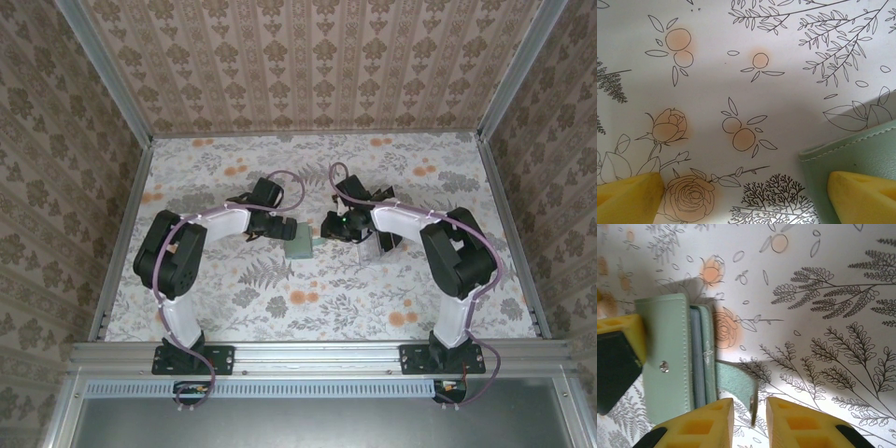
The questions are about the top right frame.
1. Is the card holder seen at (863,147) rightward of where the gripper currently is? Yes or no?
yes
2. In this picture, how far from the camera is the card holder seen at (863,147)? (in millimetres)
89
